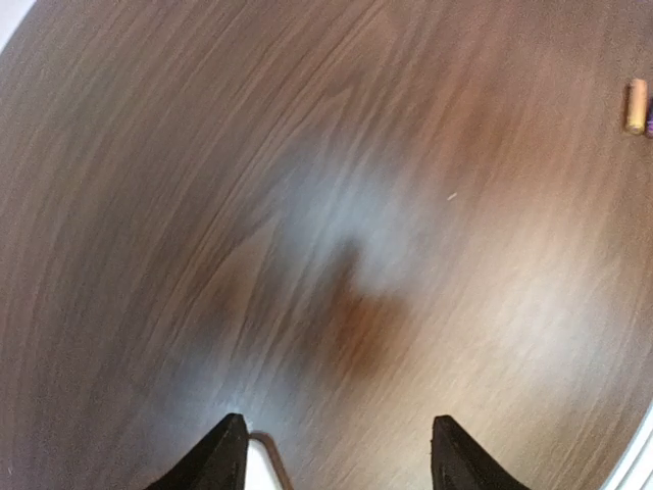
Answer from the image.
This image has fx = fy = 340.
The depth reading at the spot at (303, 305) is 17.1 cm.
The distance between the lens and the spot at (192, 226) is 17.9 cm.
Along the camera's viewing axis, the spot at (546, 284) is 16.1 cm out.
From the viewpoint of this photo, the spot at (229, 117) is 18.1 cm away.
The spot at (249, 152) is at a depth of 17.8 cm.
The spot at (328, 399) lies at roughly 16.7 cm from the camera.
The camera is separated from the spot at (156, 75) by 18.9 cm.
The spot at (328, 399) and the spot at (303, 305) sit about 5.1 cm from each other.
